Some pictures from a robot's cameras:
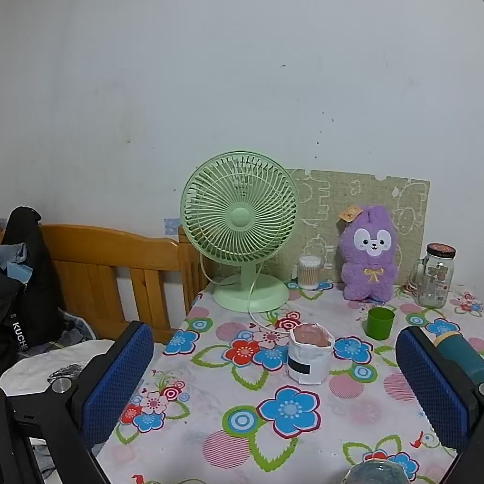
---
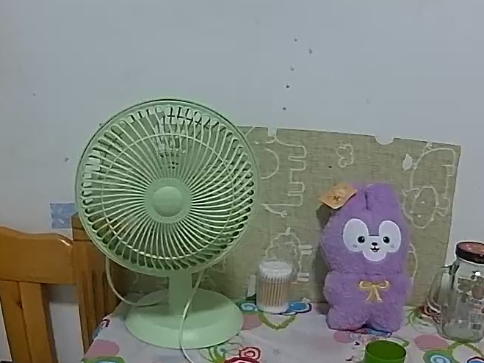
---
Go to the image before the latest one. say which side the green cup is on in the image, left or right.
Right.
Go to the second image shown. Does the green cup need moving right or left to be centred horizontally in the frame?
Left.
